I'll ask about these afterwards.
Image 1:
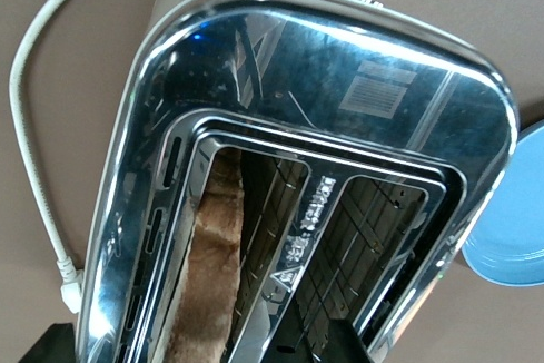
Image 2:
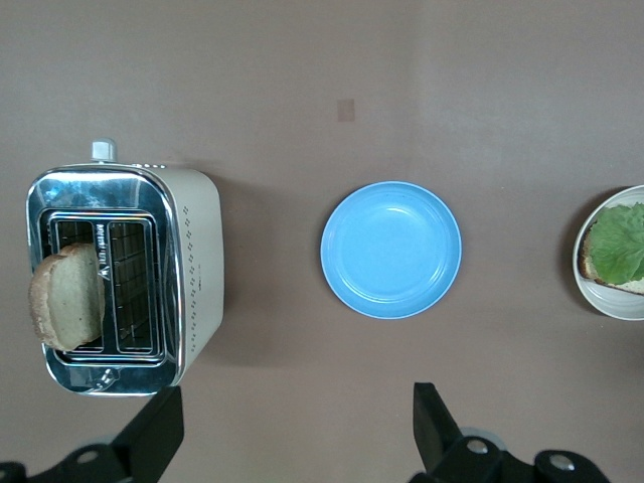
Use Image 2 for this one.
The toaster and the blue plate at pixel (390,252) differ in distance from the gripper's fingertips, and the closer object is the toaster.
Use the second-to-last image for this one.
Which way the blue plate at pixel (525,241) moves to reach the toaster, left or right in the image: left.
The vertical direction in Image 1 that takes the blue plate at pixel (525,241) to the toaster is up.
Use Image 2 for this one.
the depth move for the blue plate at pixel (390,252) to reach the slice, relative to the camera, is closer
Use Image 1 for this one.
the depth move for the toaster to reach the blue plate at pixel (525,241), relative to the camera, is farther
